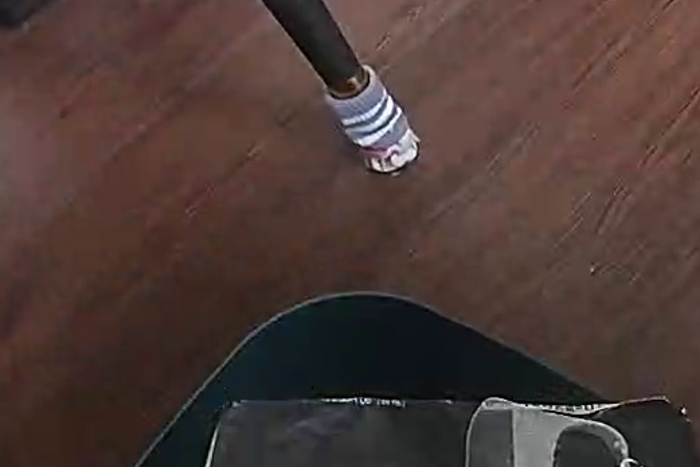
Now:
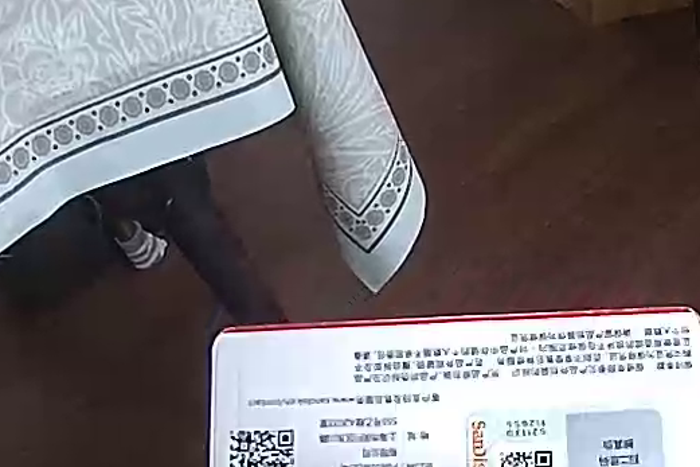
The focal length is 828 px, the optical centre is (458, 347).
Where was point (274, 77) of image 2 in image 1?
out of view
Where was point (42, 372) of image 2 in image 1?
[19, 85]
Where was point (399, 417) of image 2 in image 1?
moved
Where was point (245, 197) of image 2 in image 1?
out of view
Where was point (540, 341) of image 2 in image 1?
moved
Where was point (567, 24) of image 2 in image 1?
out of view
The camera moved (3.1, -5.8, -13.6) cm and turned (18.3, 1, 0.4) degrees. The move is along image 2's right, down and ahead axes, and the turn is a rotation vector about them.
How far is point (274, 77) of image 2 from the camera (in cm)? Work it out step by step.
In image 1: out of view, so can't triangulate
Estimated depth ≈ 43.6 cm
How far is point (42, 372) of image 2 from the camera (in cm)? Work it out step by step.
In image 1: (19, 85)
Lens distortion: too large to triangulate
Estimated depth ≈ 100.8 cm
